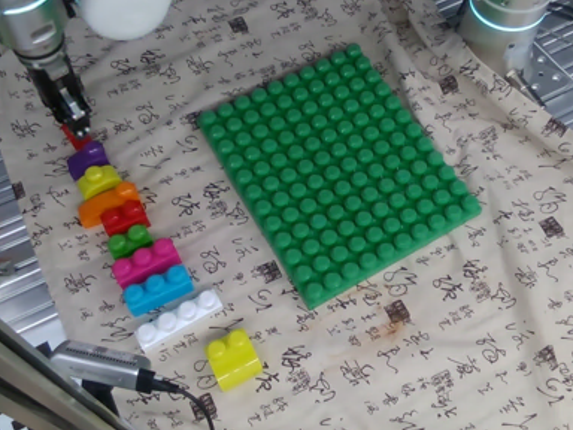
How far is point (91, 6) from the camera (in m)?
0.740
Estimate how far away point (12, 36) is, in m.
0.864
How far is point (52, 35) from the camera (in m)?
0.889
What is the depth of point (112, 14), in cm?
75.1
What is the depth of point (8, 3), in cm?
81.4
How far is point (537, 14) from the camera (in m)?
1.060
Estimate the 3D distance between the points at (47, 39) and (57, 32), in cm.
1.7
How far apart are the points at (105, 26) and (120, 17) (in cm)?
2.0
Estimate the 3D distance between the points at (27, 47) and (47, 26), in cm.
4.0
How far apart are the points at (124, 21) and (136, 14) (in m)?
0.016
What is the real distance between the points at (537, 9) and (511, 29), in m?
0.049
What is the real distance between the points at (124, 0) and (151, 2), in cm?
3.1
